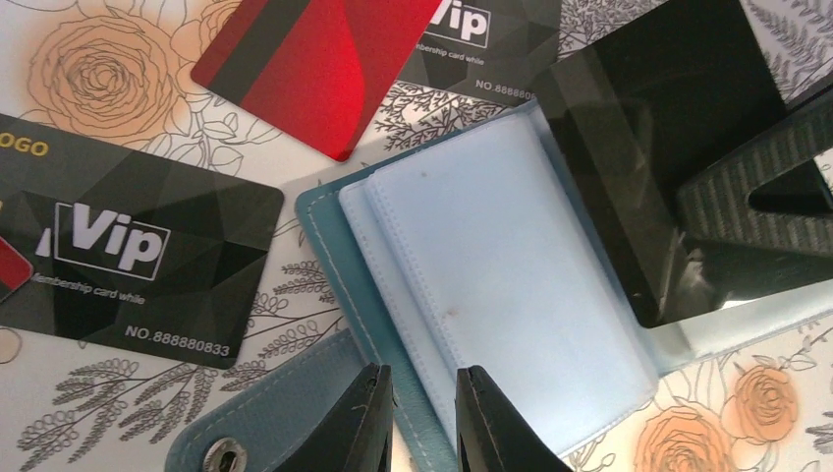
If the black VIP card at pixel column 139, row 230 were moved slightly rightward in the frame, would it get farther from the red card at pixel column 305, row 58 in the image? Answer: no
Reading the picture as a north-up map, is the black VIP card at pixel column 139, row 230 further south than the red card at pixel column 305, row 58? Answer: yes
Wiping the photo from its left edge toward its right edge, which gets reached sooner, the black VIP card at pixel column 139, row 230 or the red card at pixel column 305, row 58? Answer: the black VIP card
